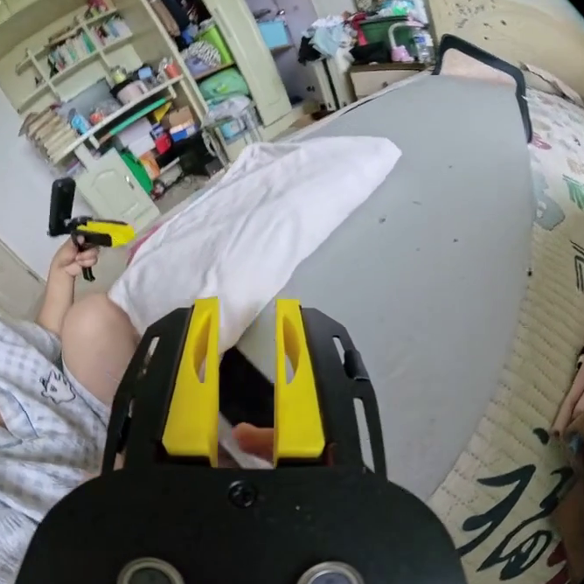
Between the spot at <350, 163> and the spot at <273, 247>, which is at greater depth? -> the spot at <350, 163>
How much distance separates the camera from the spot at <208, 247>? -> about 30.0 cm
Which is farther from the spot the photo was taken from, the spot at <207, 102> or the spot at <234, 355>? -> the spot at <207, 102>
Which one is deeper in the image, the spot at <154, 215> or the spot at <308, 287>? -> the spot at <154, 215>
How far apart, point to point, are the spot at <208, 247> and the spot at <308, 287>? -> about 15.1 cm
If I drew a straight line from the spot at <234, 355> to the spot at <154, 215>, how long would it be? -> about 218.4 cm
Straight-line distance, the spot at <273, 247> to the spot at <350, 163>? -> about 17.9 cm
